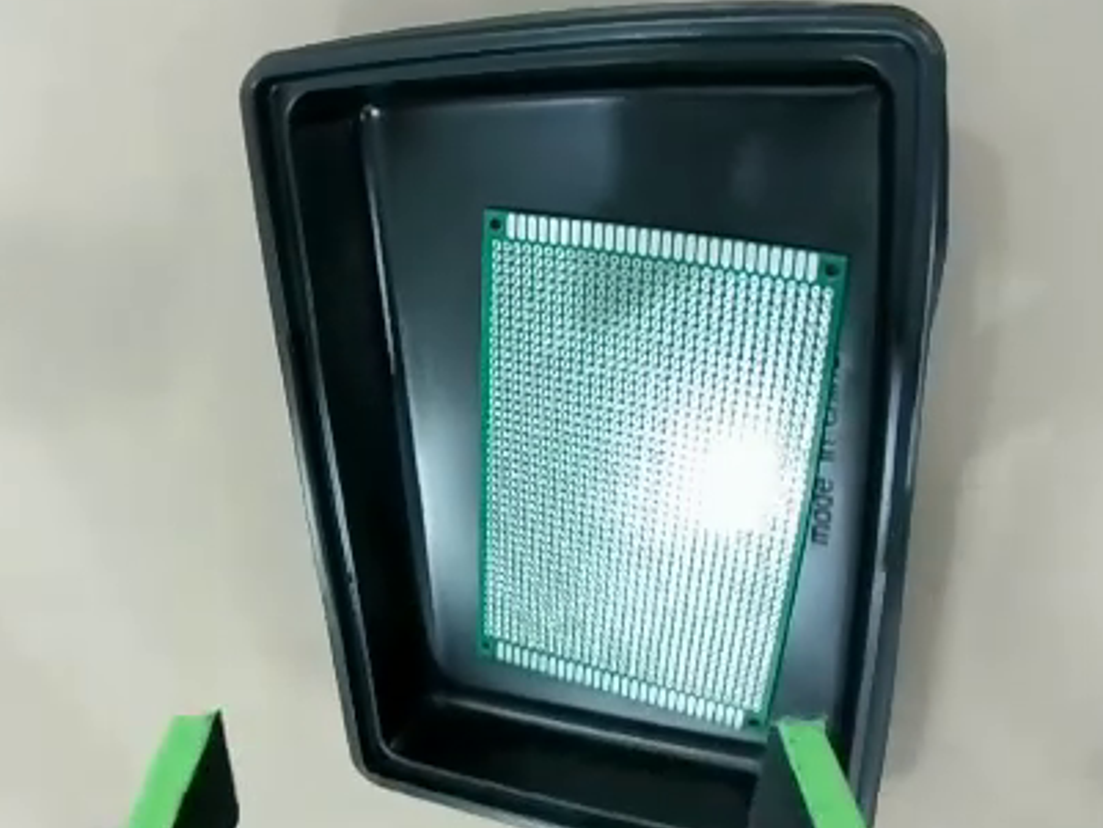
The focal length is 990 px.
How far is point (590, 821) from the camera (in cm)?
23.4
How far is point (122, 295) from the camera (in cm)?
27.3
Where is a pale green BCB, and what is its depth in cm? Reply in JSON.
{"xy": [661, 471], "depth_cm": 22.0}
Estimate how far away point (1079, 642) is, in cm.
19.0
